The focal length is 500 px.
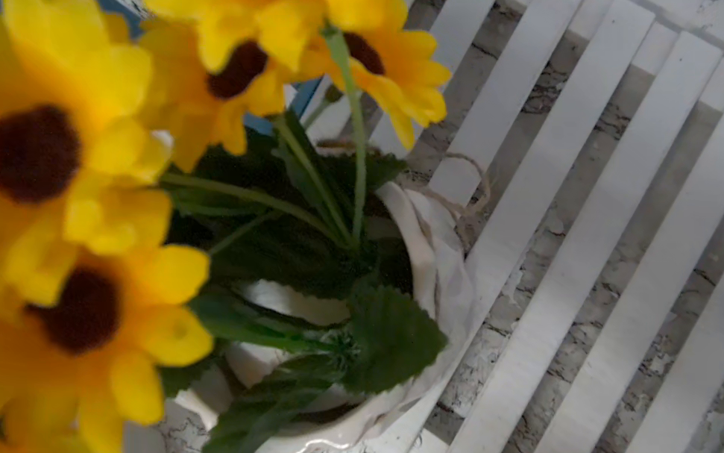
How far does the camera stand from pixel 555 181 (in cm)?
20.5

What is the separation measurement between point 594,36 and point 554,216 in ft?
0.242

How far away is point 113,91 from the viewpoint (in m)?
0.070

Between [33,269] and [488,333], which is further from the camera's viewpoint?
[488,333]

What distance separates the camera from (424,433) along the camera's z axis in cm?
20.8

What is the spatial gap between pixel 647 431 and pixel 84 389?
0.630 ft

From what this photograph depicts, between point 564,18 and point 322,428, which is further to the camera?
point 564,18

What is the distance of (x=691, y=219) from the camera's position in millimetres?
184

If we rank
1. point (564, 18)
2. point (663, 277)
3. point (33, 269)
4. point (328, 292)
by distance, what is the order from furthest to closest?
1. point (564, 18)
2. point (663, 277)
3. point (328, 292)
4. point (33, 269)

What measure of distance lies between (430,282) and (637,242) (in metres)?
0.120

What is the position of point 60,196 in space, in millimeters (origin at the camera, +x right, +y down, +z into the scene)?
(-37, -3, 73)

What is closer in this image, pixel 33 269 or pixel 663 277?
pixel 33 269

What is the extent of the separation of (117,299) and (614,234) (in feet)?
0.590

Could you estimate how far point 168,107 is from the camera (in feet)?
0.237

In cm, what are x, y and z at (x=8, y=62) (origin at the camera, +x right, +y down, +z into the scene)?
(-4.3, -1.9, 7.3)

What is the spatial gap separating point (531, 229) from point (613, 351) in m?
0.058

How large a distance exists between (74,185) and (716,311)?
0.209m

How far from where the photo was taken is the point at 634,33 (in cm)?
19.9

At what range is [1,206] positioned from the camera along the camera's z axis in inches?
2.86

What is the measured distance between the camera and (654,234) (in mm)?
198

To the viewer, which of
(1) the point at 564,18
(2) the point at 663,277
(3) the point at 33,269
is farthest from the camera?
(1) the point at 564,18

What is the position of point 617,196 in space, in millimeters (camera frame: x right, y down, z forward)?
(107, -12, 194)

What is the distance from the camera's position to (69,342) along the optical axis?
7.7 cm
